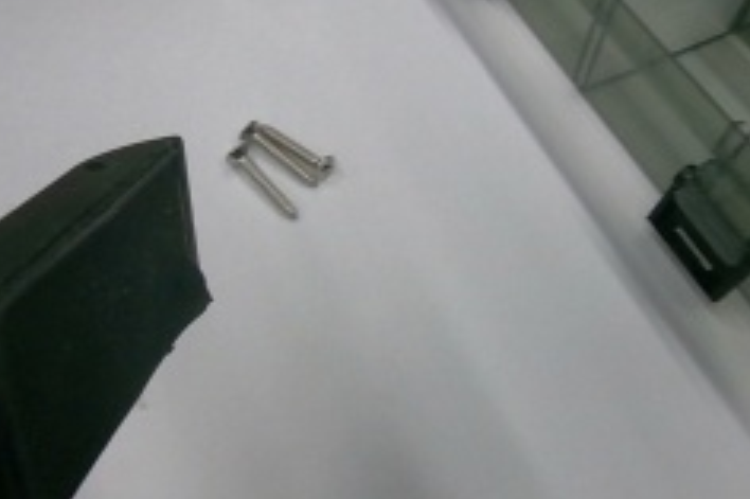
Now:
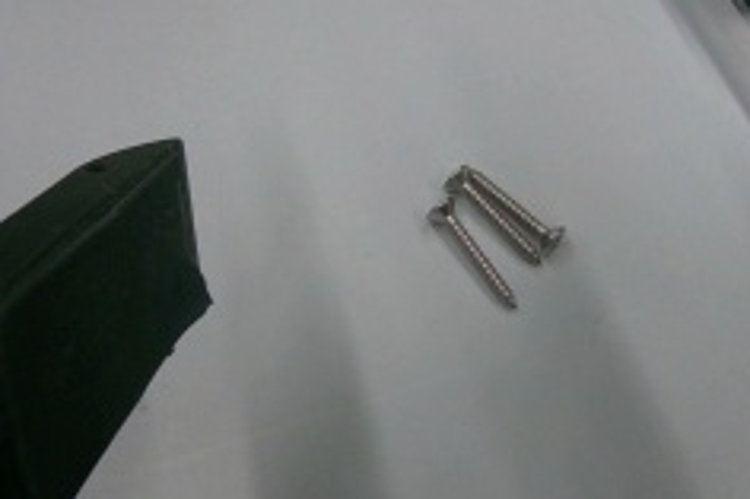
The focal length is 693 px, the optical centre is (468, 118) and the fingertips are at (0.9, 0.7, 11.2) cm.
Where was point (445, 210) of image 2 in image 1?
[240, 153]
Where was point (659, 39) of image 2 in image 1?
[417, 19]
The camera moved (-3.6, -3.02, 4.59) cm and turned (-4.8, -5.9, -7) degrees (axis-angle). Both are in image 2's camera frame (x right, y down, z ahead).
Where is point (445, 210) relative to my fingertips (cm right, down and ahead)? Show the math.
Same point in image 1: (240, 153)
Lens distortion: small
Without the rotation = (240, 153) rotated by (4.8, 5.9, 7) degrees = (317, 72)
Disparity in y = 72 − 210 = -138 px
Pixels from centre = 72 − 118 = -46 px
Depth = (focal length × move down − pixels from centre × move ahead) / disparity = (693 × (-3.02) − (-46) × 4.59) / (-138) = (-2092.86 − (-211.14)) / (-138) = -1881.72 / (-138) = 13.6 cm
Right of the camera = (x − centre x) × depth / focal length = (445 − 468) × 13.6 / 693 = -0.5 cm
Down from the camera = (y − centre y) × depth / focal length = (210 − 118) × 13.6 / 693 = 1.8 cm
From the fingertips = (right, down, depth) − fingertips = (-0.5, 1.8, 13.6) − (0.9, 0.7, 11.2) = (-1.4, 1.1, 2.4) cm
Between the fingers? no
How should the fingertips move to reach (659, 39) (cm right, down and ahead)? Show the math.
Same point in image 1: (417, 19)
Lens distortion: small
Without the rotation = (417, 19) rotated by (4.8, 5.9, 7) degrees = (504, -42)
Disparity in x = 504 − 659 = -155 px
Pixels from centre = 504 − 468 = 36 px
Depth = (focal length × move right − pixels from centre × move ahead) / disparity = (693 × (-3.6) − 36 × 4.59) / (-155) = (-2494.8 − 165.24) / (-155) = -2660.04 / (-155) = 17.2 cm
Right of the camera = (x − centre x) × depth / focal length = (659 − 468) × 17.2 / 693 = 4.7 cm
Down from the camera = (y − centre y) × depth / focal length = (39 − 118) × 17.2 / 693 = -2.0 cm
From the fingertips = (right, down, depth) − fingertips = (4.7, -2.0, 17.2) − (0.9, 0.7, 11.2) = (3.8, -2.7, 6.0) cm
Between the fingers? no
